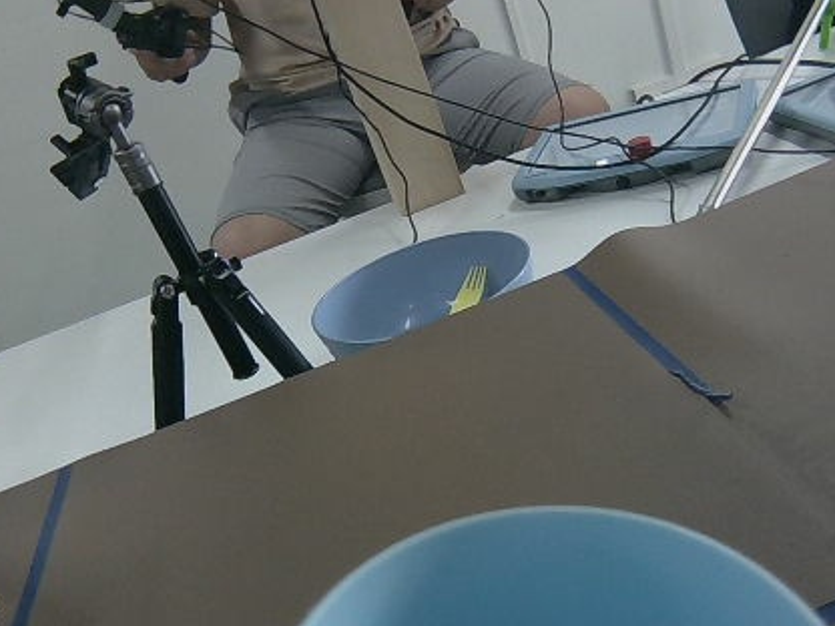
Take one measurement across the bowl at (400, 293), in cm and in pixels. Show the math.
Real size ≈ 19.9 cm
Opposite edges: (313, 328), (524, 240)
Apparent size = √((524 - 313)² + (328 - 240)²) = 229 px
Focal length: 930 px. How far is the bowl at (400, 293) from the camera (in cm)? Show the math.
Distance from the camera = focal length × real size / apparent size = 930 × 19.9 / 229 = 80.8 cm
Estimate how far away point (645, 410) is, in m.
0.52
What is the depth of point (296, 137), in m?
1.53
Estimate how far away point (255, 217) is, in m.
1.38
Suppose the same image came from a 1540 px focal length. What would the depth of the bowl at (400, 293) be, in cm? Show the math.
Distance from the camera = focal length × real size / apparent size = 1540 × 19.9 / 229 = 133.8 cm
